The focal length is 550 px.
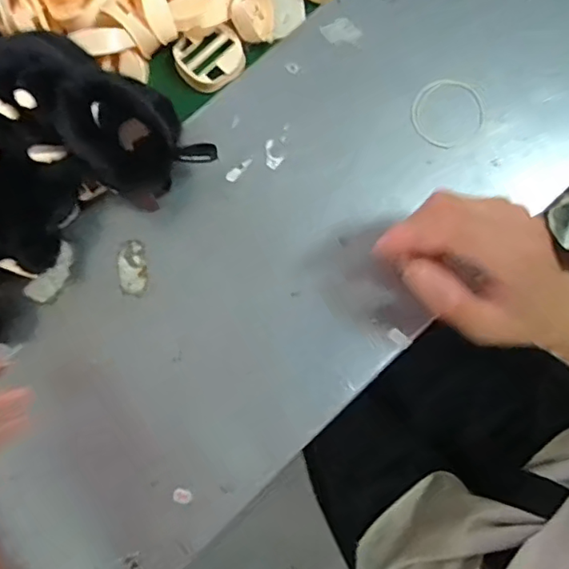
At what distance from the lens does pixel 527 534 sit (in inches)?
18.42

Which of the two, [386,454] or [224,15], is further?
[386,454]

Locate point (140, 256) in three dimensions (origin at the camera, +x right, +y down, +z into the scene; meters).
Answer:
(-0.110, -0.023, 0.418)

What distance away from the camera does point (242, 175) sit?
16.59 inches

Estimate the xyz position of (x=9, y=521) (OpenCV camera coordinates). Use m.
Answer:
(-0.194, 0.163, 0.405)

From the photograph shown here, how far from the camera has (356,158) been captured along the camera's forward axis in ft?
1.401

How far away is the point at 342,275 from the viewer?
416mm

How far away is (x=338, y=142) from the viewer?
426 millimetres

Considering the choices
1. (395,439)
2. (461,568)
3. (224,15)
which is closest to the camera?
(224,15)

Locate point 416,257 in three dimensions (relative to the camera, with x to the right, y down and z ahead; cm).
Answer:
(7.3, -1.7, 31.0)

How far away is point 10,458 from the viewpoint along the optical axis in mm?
410

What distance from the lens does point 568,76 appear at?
416 millimetres

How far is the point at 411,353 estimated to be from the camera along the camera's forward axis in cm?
52.1

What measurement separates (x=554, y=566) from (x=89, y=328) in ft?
1.238

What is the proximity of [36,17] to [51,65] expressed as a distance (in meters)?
0.099

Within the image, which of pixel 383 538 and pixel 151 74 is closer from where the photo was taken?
pixel 151 74

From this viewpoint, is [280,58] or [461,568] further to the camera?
[461,568]

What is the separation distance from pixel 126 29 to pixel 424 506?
1.541 feet

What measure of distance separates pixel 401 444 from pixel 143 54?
41.5 cm

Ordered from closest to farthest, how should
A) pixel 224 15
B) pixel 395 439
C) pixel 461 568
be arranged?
pixel 224 15
pixel 461 568
pixel 395 439

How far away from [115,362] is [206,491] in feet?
0.376

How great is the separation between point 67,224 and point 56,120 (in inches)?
4.30

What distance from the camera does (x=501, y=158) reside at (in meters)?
0.419
